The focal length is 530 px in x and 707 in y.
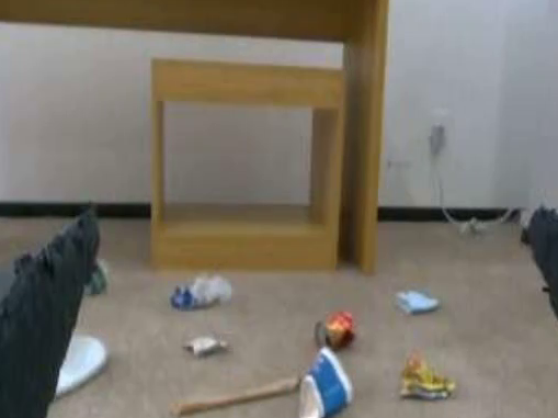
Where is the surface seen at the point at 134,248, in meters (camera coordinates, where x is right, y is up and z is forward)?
(-0.493, -0.102, 1.781)

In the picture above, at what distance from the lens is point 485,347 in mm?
1245

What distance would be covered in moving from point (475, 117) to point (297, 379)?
165.9 centimetres

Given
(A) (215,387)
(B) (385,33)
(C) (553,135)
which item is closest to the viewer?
(A) (215,387)

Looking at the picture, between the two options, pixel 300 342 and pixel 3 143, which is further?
pixel 3 143

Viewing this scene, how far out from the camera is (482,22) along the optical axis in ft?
7.573

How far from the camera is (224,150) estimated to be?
216.7 centimetres

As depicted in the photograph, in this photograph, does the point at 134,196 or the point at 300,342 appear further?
the point at 134,196

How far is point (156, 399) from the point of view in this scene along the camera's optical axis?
969 millimetres

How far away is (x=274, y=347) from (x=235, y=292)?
12.39 inches

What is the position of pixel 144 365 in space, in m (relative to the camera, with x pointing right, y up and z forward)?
(-0.281, -0.245, 1.081)

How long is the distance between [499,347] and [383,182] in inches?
44.20

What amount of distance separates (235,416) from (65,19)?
127.7 cm

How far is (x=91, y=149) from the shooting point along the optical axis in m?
2.091

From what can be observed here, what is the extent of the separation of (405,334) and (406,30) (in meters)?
1.279

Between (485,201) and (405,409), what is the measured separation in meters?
1.613

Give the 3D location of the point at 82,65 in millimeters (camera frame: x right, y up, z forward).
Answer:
(-767, 420, 2055)

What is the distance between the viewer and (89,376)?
1.011 metres

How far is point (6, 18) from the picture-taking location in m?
1.728

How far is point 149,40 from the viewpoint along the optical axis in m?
2.090

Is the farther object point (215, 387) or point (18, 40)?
point (18, 40)

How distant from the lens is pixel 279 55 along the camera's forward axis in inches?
86.10

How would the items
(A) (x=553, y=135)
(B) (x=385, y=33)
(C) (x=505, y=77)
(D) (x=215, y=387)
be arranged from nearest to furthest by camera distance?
(D) (x=215, y=387)
(B) (x=385, y=33)
(A) (x=553, y=135)
(C) (x=505, y=77)
